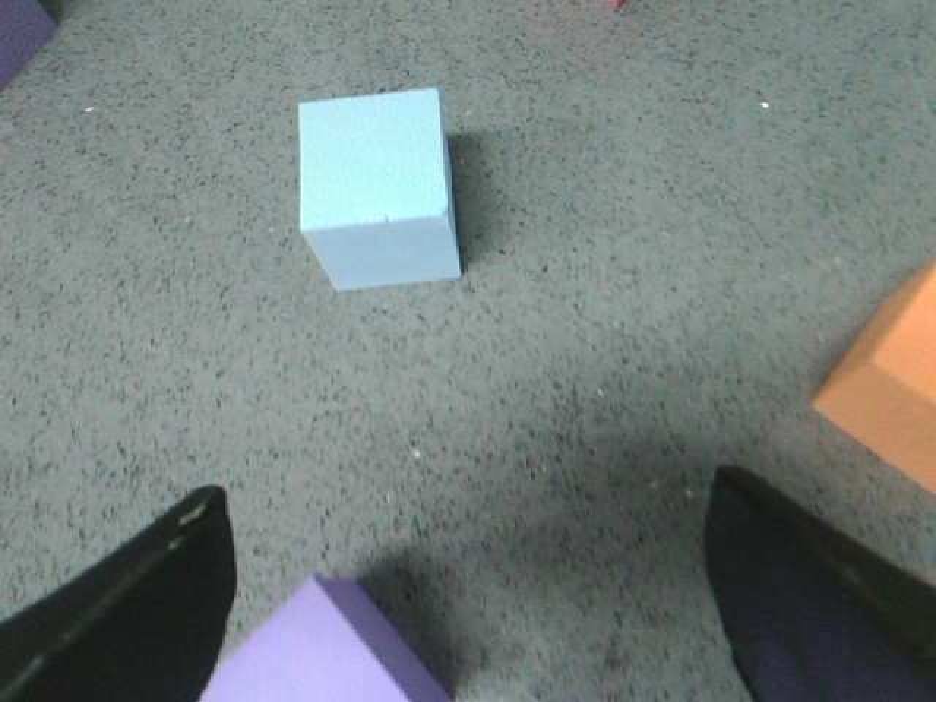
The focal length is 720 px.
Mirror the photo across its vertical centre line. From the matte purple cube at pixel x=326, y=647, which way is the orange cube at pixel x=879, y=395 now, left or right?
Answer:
left
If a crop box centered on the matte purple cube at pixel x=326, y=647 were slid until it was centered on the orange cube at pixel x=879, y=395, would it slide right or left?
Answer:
right
